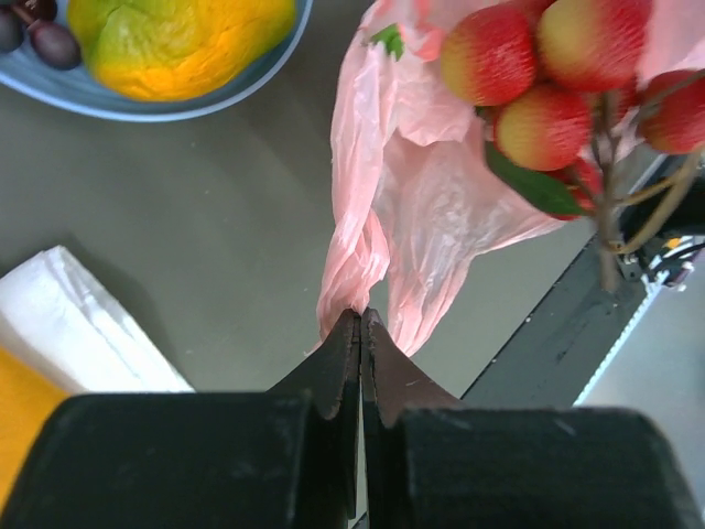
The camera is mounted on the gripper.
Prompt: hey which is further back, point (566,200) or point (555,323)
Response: point (555,323)

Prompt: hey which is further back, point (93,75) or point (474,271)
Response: point (474,271)

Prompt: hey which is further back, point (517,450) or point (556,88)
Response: point (556,88)

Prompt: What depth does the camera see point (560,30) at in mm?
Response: 156

